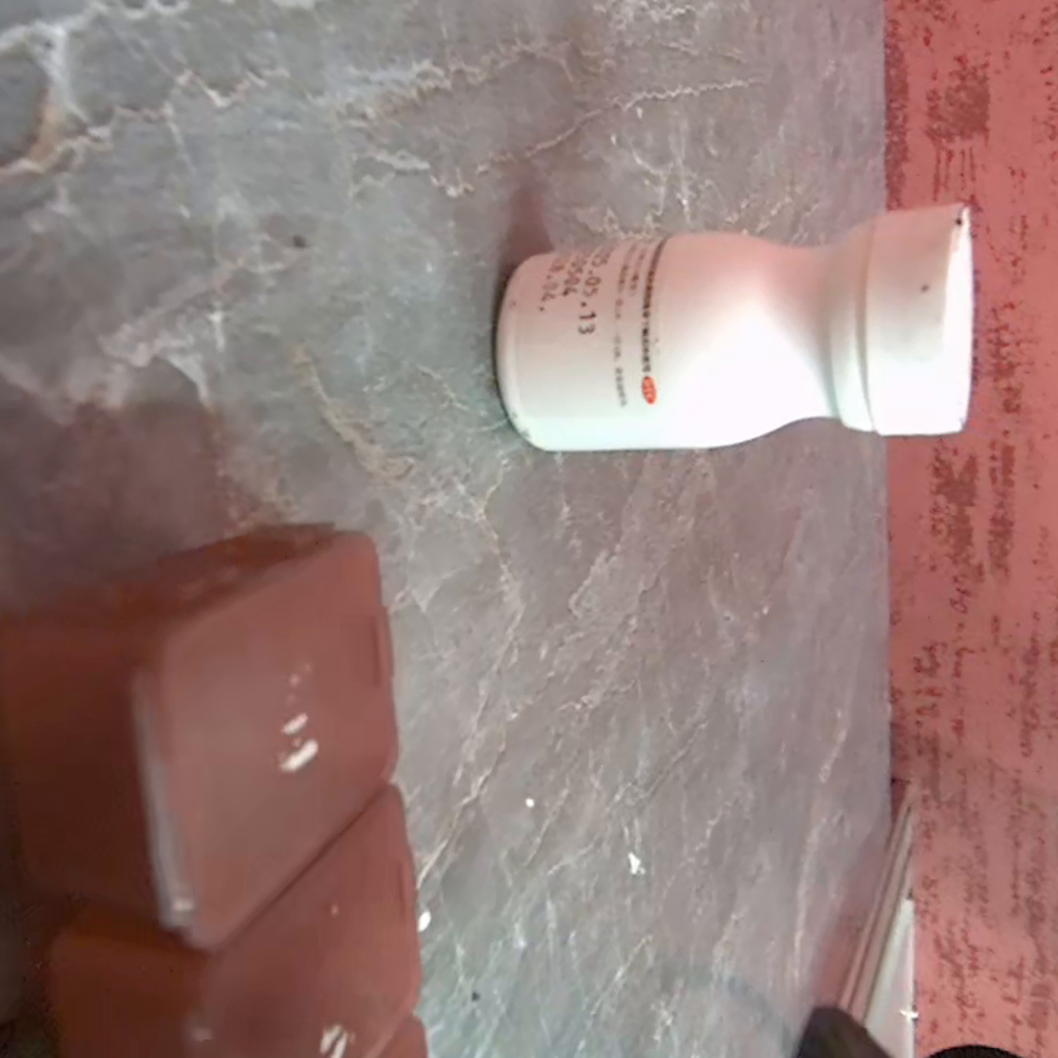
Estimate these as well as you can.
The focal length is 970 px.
1. If this photo were rotated 90 degrees counterclockwise, would the white cap seen at (912, 278) be above or below the white bottle seen at (704, 336)?
Above.
2. If the white cap seen at (912, 278) were pushed to the left in the image, would it end up nearer the photo's centre?
Yes.
3. Is it a mistake to think the white cap seen at (912, 278) is larger in real life than the white bottle seen at (704, 336)?
Yes.
4. At the same range, which of the white cap seen at (912, 278) or the white bottle seen at (704, 336) would return more points to a depth camera?
The white bottle.
